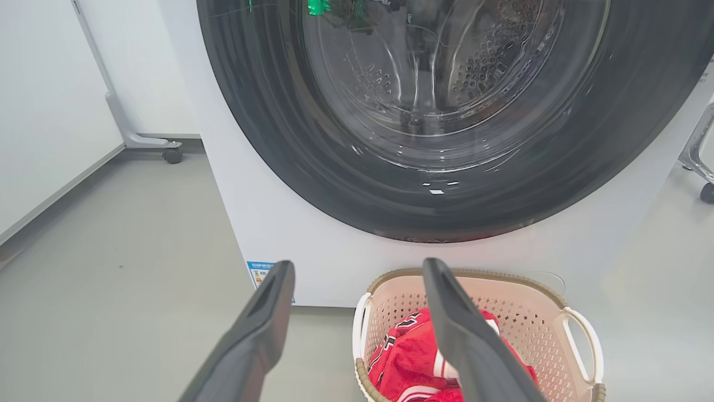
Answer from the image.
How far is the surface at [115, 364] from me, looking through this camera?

Looks like 17.3 inches.

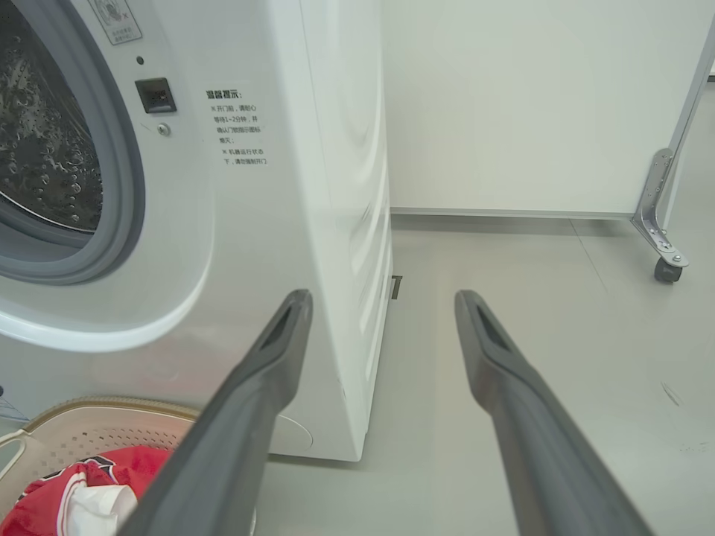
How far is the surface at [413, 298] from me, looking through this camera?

Looks like 30.7 inches.

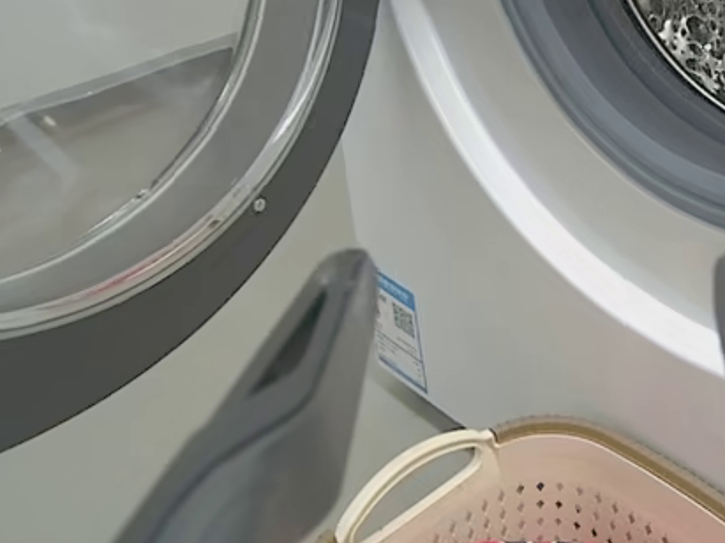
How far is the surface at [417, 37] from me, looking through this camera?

Looks like 20.5 inches.

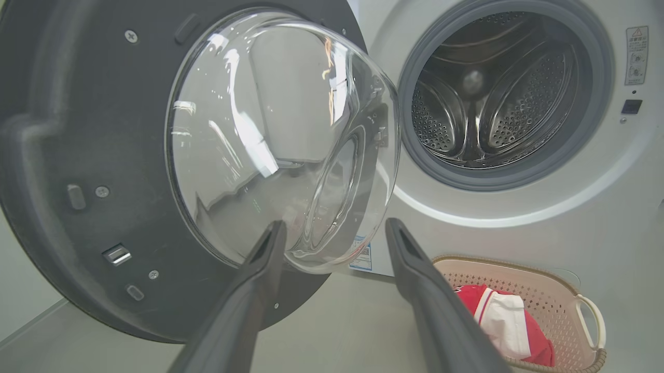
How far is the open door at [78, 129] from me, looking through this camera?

Looks like 5.5 inches.

